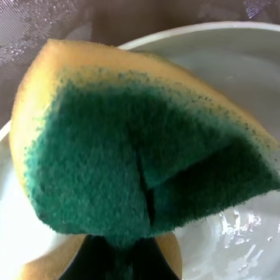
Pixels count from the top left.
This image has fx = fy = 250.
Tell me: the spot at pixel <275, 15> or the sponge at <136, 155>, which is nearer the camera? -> the sponge at <136, 155>
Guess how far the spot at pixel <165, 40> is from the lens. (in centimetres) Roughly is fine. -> 8cm
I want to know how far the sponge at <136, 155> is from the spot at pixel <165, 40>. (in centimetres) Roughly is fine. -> 4cm
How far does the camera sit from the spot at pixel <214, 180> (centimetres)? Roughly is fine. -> 7cm
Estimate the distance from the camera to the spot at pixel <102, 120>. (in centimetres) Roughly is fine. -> 7cm
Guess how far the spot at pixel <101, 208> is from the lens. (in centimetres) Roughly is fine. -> 7cm
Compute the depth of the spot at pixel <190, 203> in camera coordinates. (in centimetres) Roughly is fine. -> 7cm
